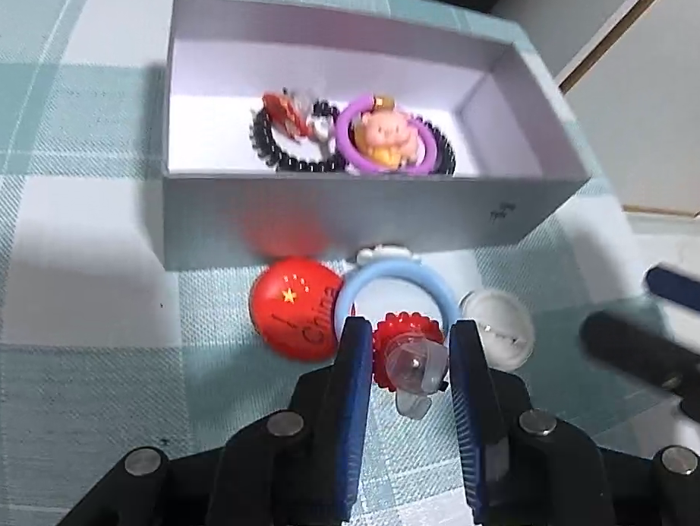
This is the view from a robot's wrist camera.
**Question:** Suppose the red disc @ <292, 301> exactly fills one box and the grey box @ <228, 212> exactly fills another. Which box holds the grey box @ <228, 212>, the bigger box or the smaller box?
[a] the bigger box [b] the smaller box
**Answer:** a

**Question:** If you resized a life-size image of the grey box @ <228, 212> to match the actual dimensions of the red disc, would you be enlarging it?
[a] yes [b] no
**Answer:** b

